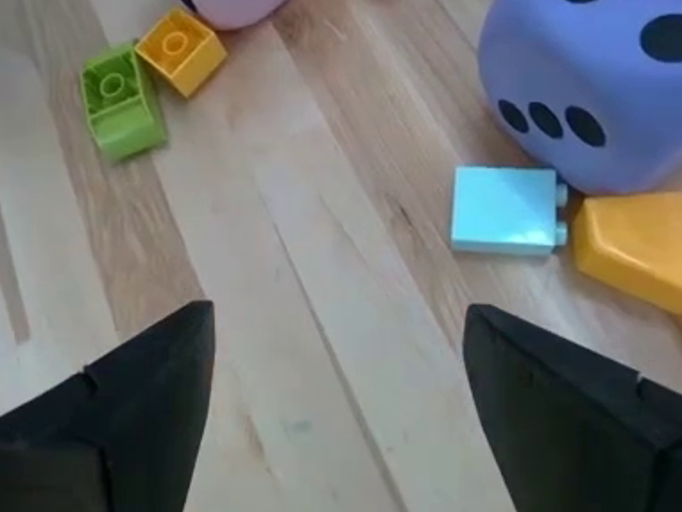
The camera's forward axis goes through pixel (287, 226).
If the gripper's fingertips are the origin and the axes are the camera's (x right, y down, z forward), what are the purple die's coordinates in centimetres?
10.1, -8.3, 6.3

